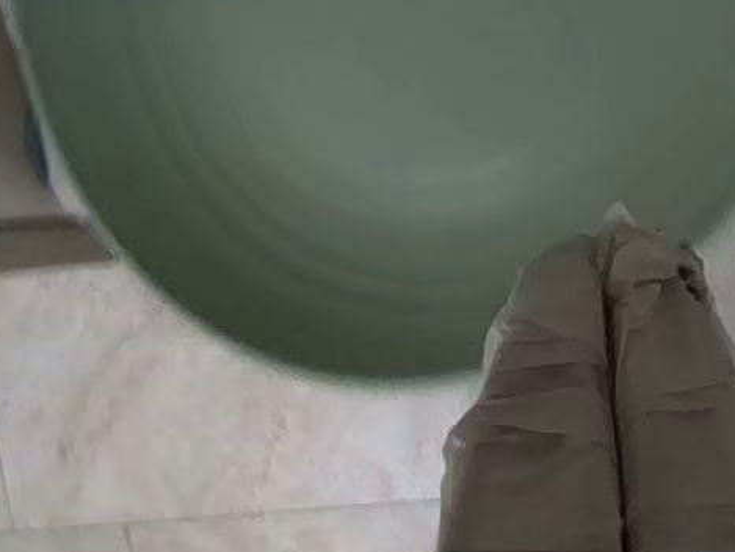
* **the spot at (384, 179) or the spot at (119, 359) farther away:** The spot at (119, 359).
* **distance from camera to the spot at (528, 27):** 0.190 m.
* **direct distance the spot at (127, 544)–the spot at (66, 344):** 0.213 m.
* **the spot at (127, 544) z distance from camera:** 1.061 m.
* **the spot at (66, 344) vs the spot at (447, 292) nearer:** The spot at (447, 292).
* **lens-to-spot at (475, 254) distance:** 0.201 m.
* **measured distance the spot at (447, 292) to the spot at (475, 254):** 0.009 m.
